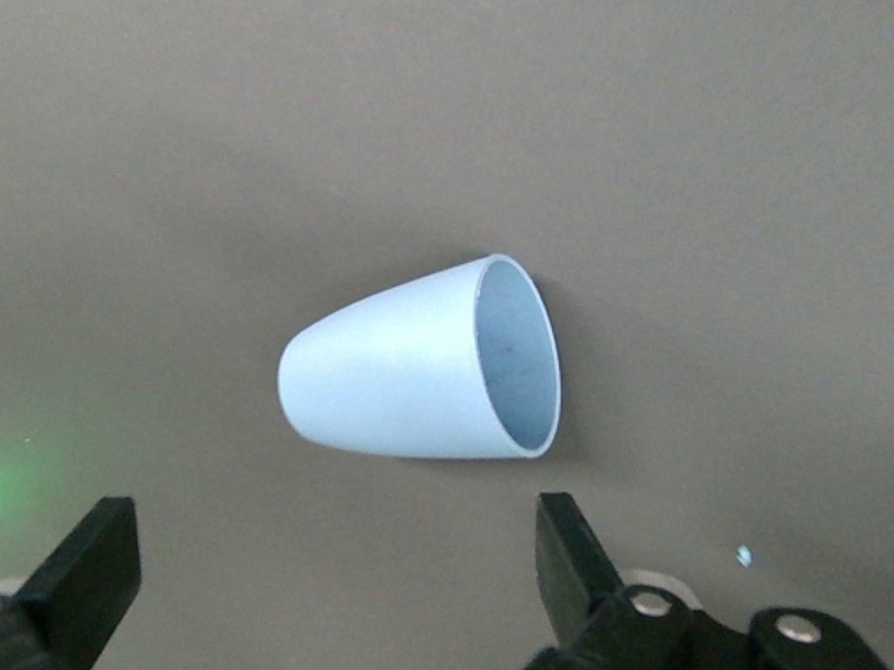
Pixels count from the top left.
Does the cup stretch wider than 5 inches? no
Longest side of the cup — how long? 5 inches
